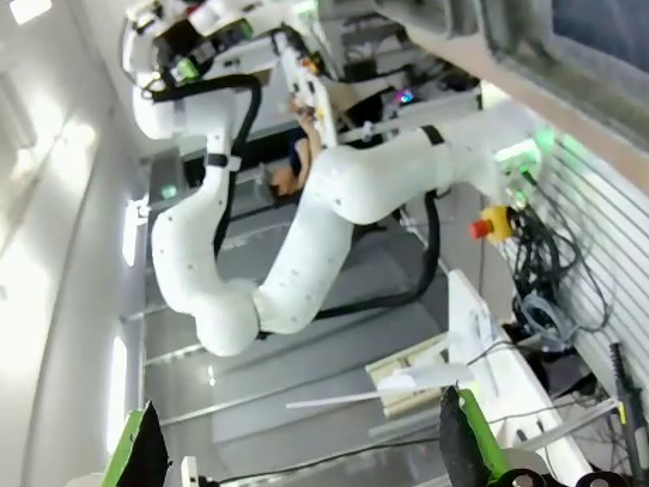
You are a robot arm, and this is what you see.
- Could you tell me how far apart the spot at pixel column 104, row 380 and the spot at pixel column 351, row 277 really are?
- Approximately 2.18 m.
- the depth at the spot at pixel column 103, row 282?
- Roughly 3.75 m.
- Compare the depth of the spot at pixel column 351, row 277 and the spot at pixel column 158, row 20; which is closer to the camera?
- The spot at pixel column 158, row 20 is the nearer one.
